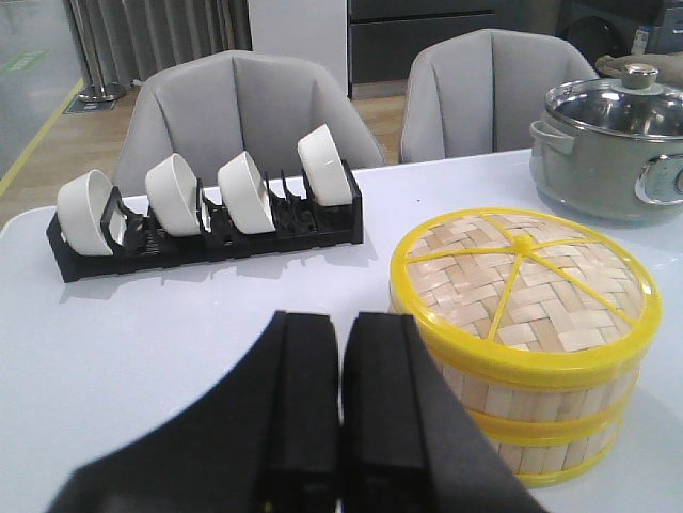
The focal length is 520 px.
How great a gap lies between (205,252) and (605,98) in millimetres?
614

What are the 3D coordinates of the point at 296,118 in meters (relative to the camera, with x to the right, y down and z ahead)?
(-0.089, -0.220, 1.005)

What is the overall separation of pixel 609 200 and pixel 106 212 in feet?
2.242

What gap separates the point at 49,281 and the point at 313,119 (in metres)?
0.531

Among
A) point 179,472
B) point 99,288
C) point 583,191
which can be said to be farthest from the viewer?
point 583,191

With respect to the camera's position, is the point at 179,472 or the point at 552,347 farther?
the point at 552,347

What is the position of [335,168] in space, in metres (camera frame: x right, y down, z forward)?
(-0.009, -0.084, 0.677)

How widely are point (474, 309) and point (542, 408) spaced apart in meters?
0.085

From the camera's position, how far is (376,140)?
3.206ft

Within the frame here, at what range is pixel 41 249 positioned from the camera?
750mm

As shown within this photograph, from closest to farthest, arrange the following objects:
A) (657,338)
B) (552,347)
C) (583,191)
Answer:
1. (552,347)
2. (657,338)
3. (583,191)

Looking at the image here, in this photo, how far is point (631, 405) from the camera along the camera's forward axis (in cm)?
50.0

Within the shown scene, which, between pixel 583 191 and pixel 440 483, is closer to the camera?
pixel 440 483

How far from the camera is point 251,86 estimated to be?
1003 mm

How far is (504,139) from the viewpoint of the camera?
113.5 cm

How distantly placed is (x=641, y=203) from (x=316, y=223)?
1.464ft

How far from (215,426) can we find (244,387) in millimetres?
10

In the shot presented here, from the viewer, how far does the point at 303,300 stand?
2.109 ft

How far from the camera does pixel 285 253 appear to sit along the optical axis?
2.383ft

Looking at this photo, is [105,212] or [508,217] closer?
[508,217]

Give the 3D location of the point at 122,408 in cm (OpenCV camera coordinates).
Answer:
(-21.5, 17.1, 51.5)

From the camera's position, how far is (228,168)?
0.694 metres

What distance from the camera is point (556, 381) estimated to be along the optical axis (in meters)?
0.371
